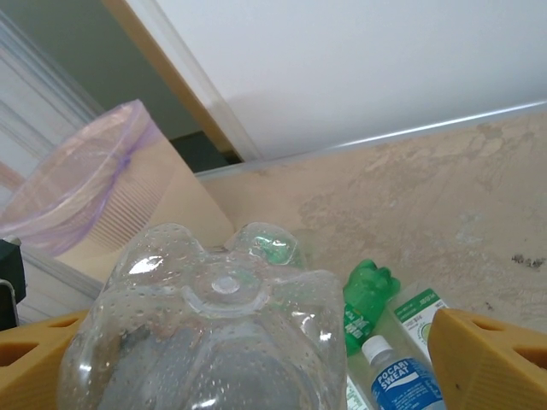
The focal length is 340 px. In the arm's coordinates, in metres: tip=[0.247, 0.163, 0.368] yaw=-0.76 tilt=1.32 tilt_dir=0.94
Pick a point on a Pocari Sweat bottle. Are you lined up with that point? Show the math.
Pocari Sweat bottle: at (402, 380)
Spot straight below the gripper: below the image
Error right in the image: about -0.014 m
Error up in the image: about 0.076 m
Image right, in the arm's axes = (cos(yaw), sin(yaw)) = (cos(-0.76), sin(-0.76)) = (0.725, -0.689)
Image up, in the arm's axes = (-sin(yaw), cos(yaw)) = (0.689, 0.725)
Move = error right * image right + error up * image up = -0.014 * (0.725, -0.689) + 0.076 * (0.689, 0.725) = (0.042, 0.065) m
Goal = tip + move = (0.247, 0.163) + (0.042, 0.065) = (0.289, 0.228) m
Length of the move = sqrt(0.042^2 + 0.065^2) = 0.077 m
Lined up (within 0.02 m)? 0.077 >= 0.02, so no
